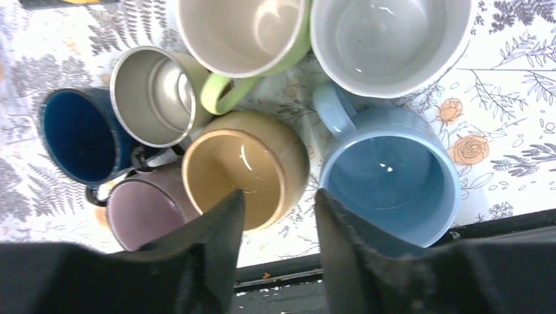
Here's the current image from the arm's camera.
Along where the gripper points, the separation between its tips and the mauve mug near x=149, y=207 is 7.4 cm.
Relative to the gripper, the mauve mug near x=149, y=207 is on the left.
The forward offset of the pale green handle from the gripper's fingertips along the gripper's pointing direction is 9.2 cm.
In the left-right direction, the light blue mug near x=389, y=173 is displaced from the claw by 10.3 cm right.
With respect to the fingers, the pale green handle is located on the left.
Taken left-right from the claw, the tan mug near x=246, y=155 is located 3.4 cm left.
